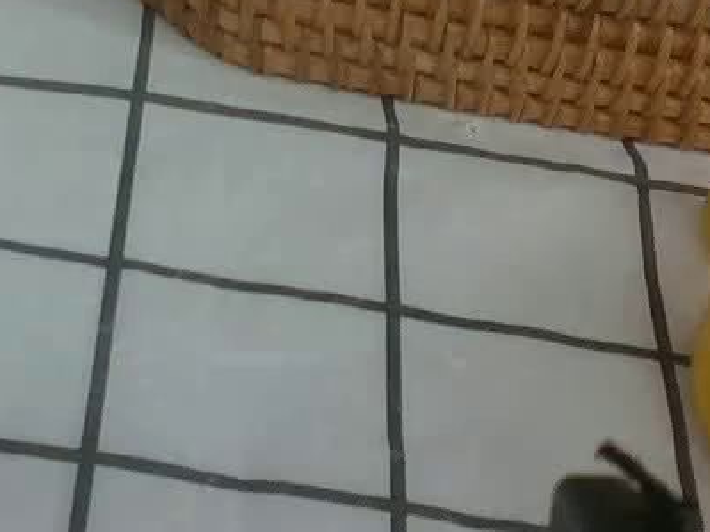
real distance the surface at (68, 13) to the surface at (198, 381)	8.7 cm
lens-to-surface at (481, 292) distance	27.7 cm
the surface at (198, 381) observed depth	25.0 cm
